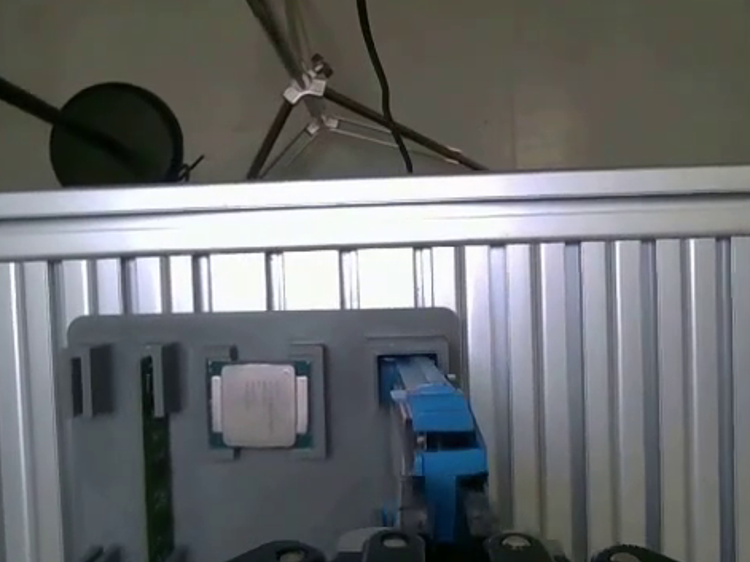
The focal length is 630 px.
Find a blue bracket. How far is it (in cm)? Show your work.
Location: (435, 409)
Edges: (414, 452), (477, 428)
Apparent size = sqrt((477 - 414)**2 + (452 - 428)**2) = 67 px
Actual size ~ 1.9 cm
Depth = focal length * actual size / apparent size = 630 * 1.9 / 67 = 17.9 cm
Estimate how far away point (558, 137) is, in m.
1.100
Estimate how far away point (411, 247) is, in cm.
34.0
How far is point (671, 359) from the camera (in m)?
0.340
